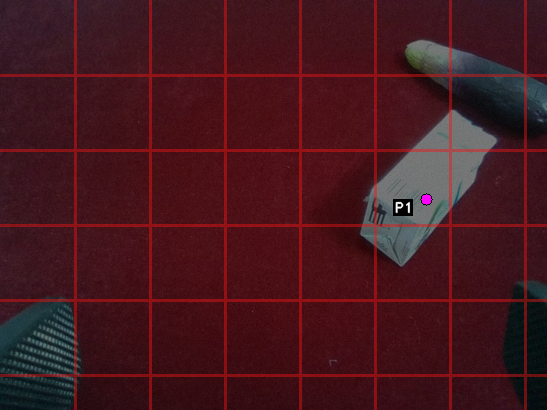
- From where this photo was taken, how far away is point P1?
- Maybe 35.7 cm.
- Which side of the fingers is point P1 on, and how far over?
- Probably 10.2 cm right.
